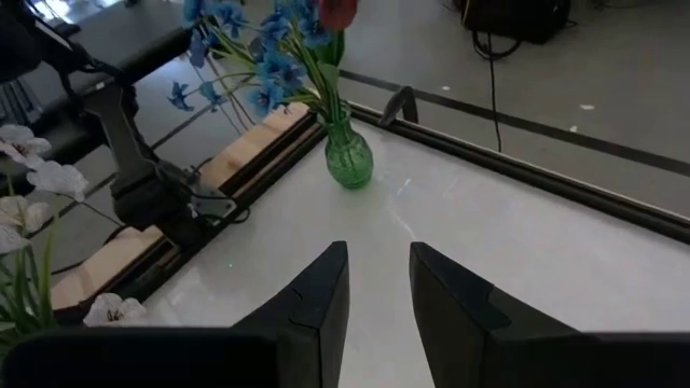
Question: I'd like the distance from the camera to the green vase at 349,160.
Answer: Roughly 528 mm

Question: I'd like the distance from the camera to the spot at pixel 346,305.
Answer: Roughly 92 mm

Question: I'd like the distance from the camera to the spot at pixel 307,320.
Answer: Roughly 60 mm

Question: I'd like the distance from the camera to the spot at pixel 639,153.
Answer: Roughly 1442 mm

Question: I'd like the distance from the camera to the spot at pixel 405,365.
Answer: Roughly 387 mm

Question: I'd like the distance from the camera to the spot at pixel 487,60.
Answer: Roughly 2116 mm

